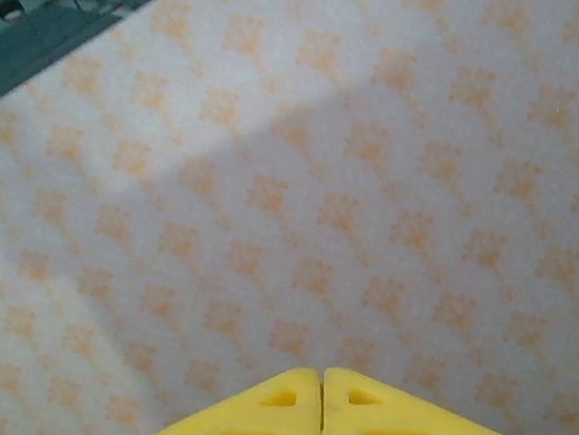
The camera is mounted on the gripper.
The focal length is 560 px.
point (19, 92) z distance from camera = 75.1 centimetres
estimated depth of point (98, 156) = 75.4 centimetres
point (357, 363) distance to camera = 76.9 centimetres
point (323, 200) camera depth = 71.1 centimetres
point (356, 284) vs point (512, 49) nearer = point (512, 49)
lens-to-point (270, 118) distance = 69.7 centimetres
